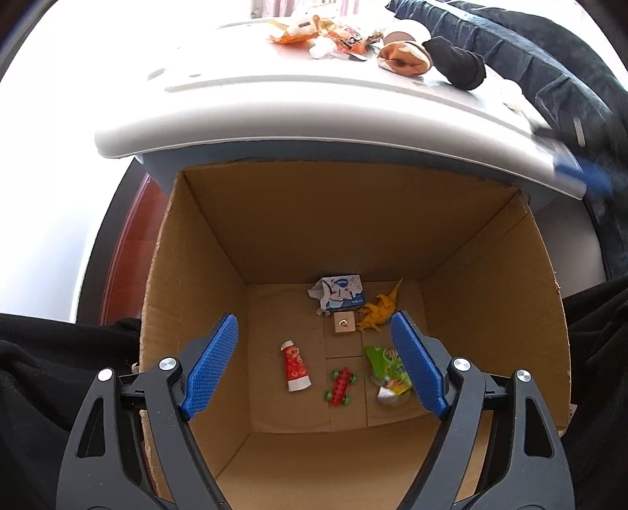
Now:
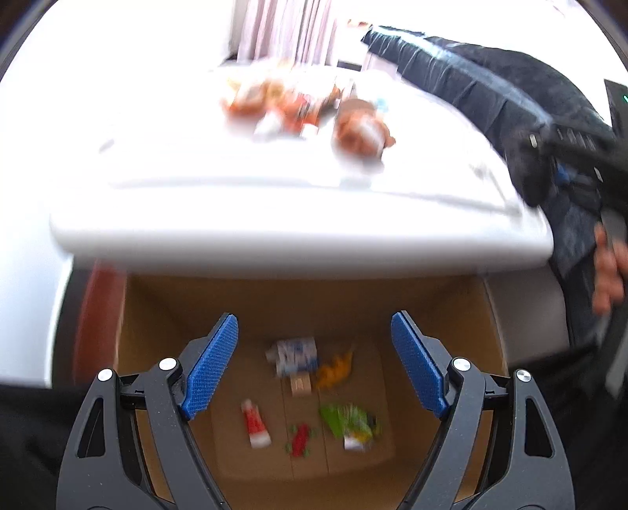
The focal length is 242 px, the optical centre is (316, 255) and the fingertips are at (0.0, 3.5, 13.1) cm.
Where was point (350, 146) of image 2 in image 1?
[400, 65]
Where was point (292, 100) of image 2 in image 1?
[341, 32]
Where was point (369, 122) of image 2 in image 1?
[415, 45]
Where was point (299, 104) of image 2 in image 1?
[348, 35]
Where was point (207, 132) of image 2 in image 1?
[261, 56]
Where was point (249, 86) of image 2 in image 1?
[299, 23]
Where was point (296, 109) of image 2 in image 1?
[346, 39]
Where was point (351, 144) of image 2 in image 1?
[401, 64]
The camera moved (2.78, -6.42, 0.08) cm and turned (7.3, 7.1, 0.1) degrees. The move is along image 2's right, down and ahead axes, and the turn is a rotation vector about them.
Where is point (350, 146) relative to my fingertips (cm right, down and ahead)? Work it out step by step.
Match in image 1: (400, 65)
Lens distortion: too large to triangulate
Estimated depth ≈ 21.2 cm
Right of the camera ≈ 3.3 cm
Down from the camera ≈ -10.4 cm
From the fingertips = (right, down, depth) - fingertips = (3.3, -10.4, 21.2) - (0.0, 3.5, 13.1) = (3.3, -13.9, 8.1) cm
Between the fingers? no
